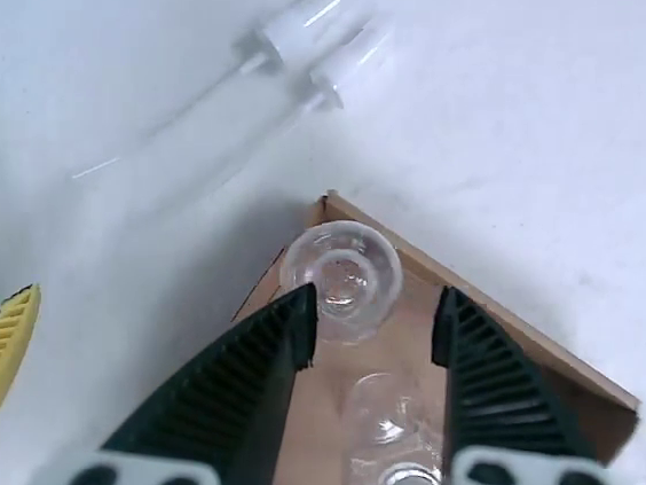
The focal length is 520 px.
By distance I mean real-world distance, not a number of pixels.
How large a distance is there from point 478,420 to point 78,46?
257 millimetres

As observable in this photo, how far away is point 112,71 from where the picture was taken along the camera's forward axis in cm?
25.8

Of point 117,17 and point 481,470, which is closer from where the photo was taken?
point 481,470

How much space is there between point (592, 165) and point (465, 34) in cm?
9.0

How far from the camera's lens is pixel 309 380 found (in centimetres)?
24.8

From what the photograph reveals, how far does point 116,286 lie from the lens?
25.7cm

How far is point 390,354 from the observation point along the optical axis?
0.247m

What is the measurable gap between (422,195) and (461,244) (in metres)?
0.031

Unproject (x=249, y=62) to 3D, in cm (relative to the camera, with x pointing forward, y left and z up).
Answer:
(25.5, 3.6, 8.7)

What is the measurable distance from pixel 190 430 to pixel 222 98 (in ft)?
0.647

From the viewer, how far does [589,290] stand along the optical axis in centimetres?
24.8

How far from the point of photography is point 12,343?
177mm

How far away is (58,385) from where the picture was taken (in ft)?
0.838

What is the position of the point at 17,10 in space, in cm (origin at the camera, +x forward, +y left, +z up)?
(26.1, 14.9, 11.3)

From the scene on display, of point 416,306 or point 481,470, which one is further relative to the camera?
point 416,306

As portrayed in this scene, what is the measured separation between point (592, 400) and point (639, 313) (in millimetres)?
55

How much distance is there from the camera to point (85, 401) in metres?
0.254

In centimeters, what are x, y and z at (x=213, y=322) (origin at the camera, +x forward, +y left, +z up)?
(25.4, 5.3, -3.9)

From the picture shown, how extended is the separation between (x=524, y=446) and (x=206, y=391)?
57 mm

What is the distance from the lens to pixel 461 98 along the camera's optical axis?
25.1 centimetres

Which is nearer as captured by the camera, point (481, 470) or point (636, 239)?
point (481, 470)
